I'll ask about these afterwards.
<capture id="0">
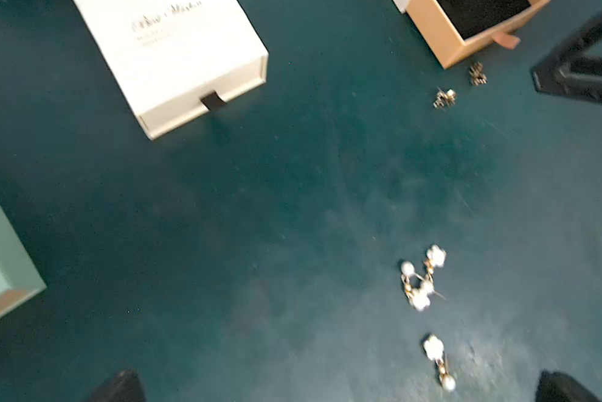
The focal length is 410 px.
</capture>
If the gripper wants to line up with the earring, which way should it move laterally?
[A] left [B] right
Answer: B
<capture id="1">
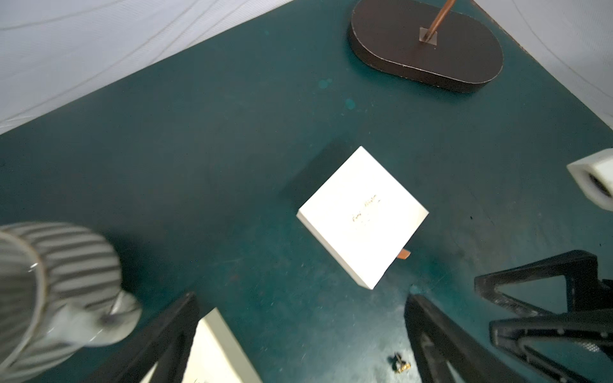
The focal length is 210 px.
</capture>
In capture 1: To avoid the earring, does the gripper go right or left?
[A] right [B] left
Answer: B
